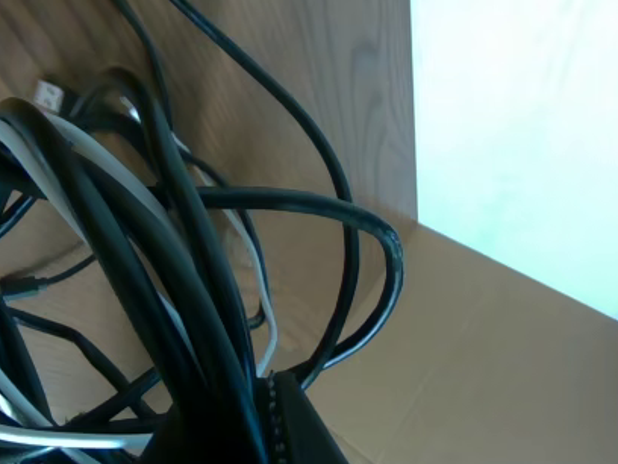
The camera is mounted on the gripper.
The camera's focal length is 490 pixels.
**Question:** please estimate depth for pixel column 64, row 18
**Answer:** 22.4 cm.

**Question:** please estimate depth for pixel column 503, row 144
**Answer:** 63.3 cm.

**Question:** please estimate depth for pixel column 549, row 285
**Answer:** 89.1 cm.

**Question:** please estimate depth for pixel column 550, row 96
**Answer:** 52.3 cm.

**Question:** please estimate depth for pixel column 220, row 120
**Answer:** 36.0 cm.

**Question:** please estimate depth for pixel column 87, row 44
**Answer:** 24.1 cm.

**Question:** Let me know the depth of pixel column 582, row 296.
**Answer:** 85.0 cm.

